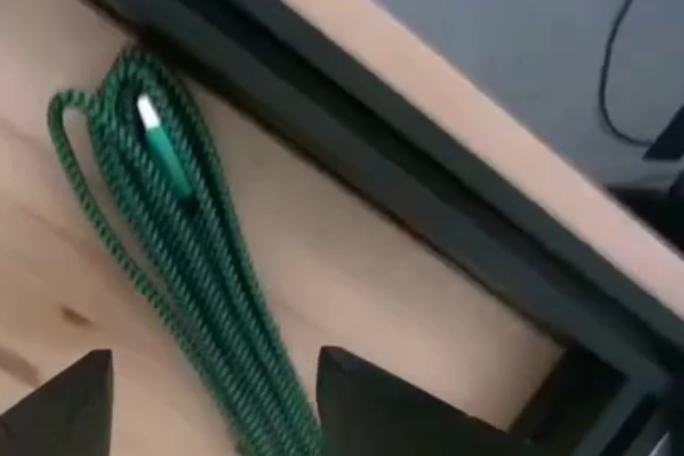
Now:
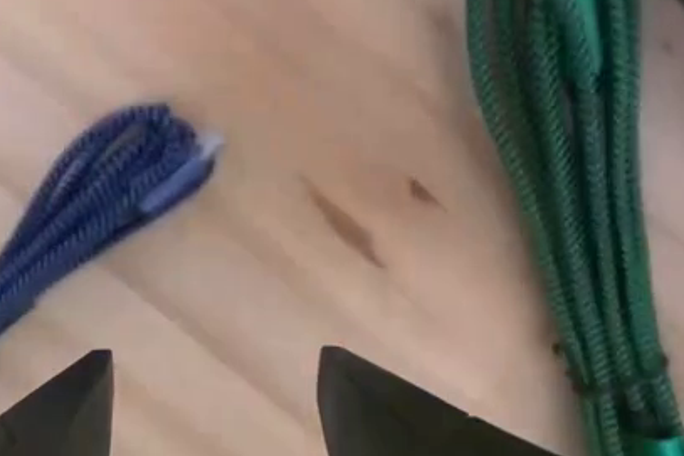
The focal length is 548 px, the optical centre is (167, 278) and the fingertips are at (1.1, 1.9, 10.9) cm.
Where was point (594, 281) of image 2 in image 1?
[243, 385]
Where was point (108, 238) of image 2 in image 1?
out of view
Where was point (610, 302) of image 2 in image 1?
[264, 401]
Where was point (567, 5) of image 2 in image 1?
[127, 141]
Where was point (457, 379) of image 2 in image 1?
out of view
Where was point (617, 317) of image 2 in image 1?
[275, 415]
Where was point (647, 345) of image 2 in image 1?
[308, 437]
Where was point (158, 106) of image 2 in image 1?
out of view
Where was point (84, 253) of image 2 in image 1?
out of view
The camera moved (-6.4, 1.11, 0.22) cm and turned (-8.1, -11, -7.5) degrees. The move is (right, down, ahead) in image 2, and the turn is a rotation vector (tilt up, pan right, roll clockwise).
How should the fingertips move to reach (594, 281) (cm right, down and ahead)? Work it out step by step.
Match in image 1: (243, 385)
Lens distortion: small
Without the rotation = (243, 385) rotated by (8.1, 11, 7.5) degrees = (342, 325)
Shift in x = 342 - 594 = -252 px
Pixels from centre = 342 - 167 = 175 px
Depth = (focal length * move right - pixels from centre * move ahead) / shift = (548 * (-6.4) - 175 * 0.22) / (-252) = (-3507.2 - 38.5) / (-252) = -3545.7 / (-252) = 14.1 cm
Right of the camera = (x - centre x) * depth / focal length = (594 - 167) * 14.1 / 548 = 11.0 cm
Down from the camera = (y - centre y) * depth / focal length = (281 - 278) * 14.1 / 548 = 0.1 cm
From the fingertips = (right, down, depth) - fingertips = (11.0, 0.1, 14.1) - (1.1, 1.9, 10.9) = (9.9, -1.8, 3.2) cm
Would the fingertips close on that exact spot? no
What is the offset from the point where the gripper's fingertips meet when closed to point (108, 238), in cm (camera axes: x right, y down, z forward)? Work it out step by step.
Match in image 1: out of view, so can't triangulate
Estimated depth ~ 14.4 cm
Right of the camera = (x - centre x) * depth / focal length = (108 - 167) * 14.4 / 548 = -1.6 cm
Down from the camera = (y - centre y) * depth / focal length = (238 - 278) * 14.4 / 548 = -1.1 cm
From the fingertips = (right, down, depth) - fingertips = (-1.6, -1.1, 14.4) - (1.1, 1.9, 10.9) = (-2.7, -3.0, 3.5) cm
Would the fingertips close on that exact spot? no
